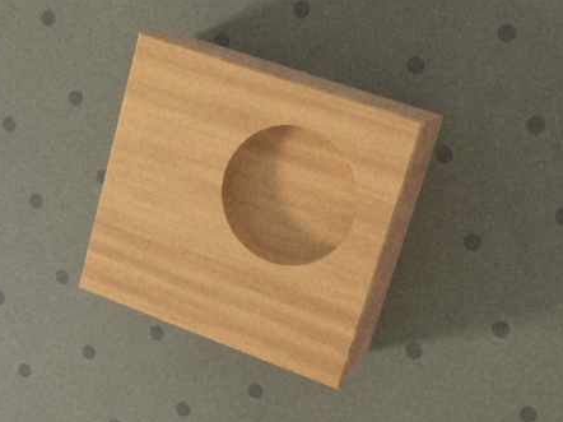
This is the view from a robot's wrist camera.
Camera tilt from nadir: 20°
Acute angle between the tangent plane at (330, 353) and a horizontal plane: 0°
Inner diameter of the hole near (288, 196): 1 inch
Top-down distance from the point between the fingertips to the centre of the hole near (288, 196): 2 inches
